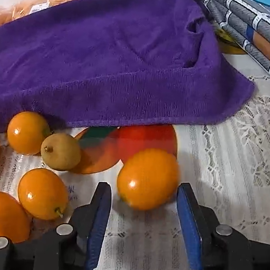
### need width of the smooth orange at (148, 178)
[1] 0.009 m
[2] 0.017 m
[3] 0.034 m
3

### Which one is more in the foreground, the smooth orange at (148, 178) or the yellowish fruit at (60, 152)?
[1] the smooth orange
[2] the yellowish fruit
1

